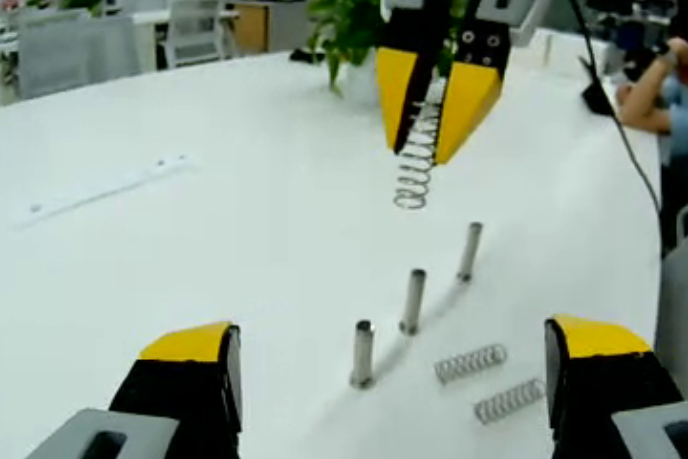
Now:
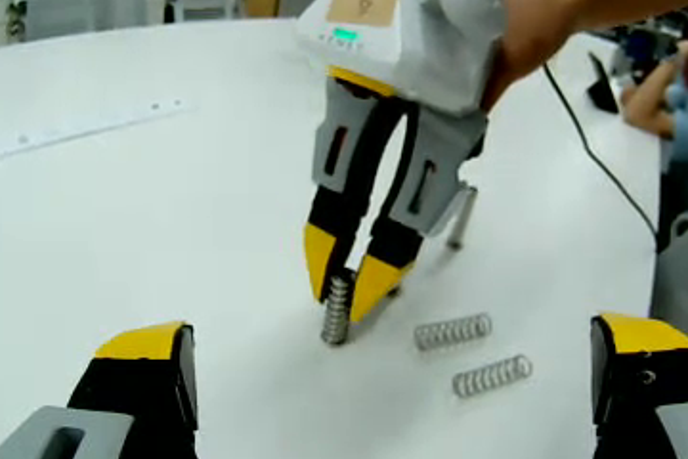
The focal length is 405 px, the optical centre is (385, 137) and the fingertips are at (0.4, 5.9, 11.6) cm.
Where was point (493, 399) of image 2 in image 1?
[513, 421]
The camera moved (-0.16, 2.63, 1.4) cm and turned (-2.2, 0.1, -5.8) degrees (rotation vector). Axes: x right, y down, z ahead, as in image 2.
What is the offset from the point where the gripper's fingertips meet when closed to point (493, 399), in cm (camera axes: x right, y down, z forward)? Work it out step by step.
In image 1: (513, 421)
Lens distortion: too large to triangulate
Depth by eye ≈ 20.5 cm
Right of the camera ≈ 6.7 cm
Down from the camera ≈ 16.1 cm
Offset = (right, down, depth) − fingertips = (6.7, 16.1, 20.5) − (0.4, 5.9, 11.6) = (6.3, 10.2, 8.9) cm
If I closed now, would that point be between the fingertips? no
